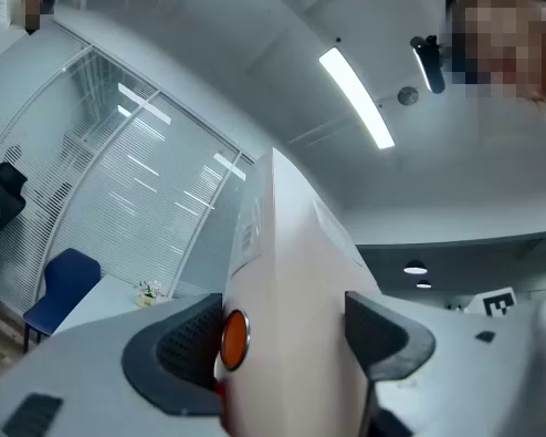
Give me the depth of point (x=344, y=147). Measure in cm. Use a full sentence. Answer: The distance between the lens and point (x=344, y=147) is 250 cm.
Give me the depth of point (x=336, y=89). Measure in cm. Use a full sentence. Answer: The distance between the lens and point (x=336, y=89) is 174 cm.
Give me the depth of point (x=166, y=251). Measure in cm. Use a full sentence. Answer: The distance between the lens and point (x=166, y=251) is 127 cm.
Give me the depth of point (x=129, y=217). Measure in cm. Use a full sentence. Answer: The distance between the lens and point (x=129, y=217) is 110 cm.
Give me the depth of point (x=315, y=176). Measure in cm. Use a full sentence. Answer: The distance between the lens and point (x=315, y=176) is 251 cm.
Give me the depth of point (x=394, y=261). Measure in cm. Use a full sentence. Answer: The distance between the lens and point (x=394, y=261) is 383 cm.
